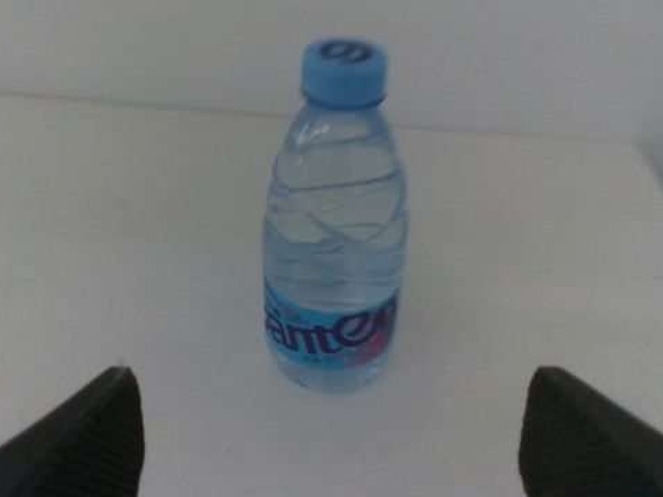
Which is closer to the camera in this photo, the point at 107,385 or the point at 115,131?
the point at 107,385

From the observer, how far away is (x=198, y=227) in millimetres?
407

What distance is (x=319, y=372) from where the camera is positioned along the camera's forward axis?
293mm

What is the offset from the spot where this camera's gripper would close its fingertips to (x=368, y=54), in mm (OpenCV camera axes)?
(12, -99, 100)

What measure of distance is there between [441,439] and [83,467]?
0.229m

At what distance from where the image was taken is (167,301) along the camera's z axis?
35.2 centimetres

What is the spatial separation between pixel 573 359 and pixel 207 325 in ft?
0.643

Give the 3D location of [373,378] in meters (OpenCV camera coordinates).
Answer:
(0.021, 0.066, 0.316)

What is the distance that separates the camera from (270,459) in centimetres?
27.9

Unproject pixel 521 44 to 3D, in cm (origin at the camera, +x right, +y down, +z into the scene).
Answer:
(14.5, -15.6, 49.0)

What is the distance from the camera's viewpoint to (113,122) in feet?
1.692

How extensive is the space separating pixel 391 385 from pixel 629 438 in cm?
22.9

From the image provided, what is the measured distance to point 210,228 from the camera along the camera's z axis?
40.7cm

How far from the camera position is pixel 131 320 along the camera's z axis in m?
0.338

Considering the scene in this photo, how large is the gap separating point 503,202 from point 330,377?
0.220 m

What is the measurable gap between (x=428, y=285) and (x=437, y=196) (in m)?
0.098

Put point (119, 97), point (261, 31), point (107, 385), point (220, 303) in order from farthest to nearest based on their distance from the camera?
point (119, 97) > point (261, 31) > point (220, 303) > point (107, 385)

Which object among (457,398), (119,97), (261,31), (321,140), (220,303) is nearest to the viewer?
(321,140)

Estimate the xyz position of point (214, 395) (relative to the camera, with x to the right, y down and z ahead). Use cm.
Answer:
(-5.7, 7.2, 30.3)

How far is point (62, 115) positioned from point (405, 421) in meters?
0.394

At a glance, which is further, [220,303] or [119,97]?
[119,97]

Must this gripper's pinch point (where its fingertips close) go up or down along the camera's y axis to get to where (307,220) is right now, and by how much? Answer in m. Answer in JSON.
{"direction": "up", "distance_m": 0.042}

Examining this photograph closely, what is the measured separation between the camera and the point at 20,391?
0.296m

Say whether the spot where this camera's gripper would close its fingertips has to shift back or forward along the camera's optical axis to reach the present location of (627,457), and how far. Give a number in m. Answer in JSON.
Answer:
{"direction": "back", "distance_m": 0.033}

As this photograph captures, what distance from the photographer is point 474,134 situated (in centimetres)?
52.9

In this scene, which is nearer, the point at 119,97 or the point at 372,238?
the point at 372,238

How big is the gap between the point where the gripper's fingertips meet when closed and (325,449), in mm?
176
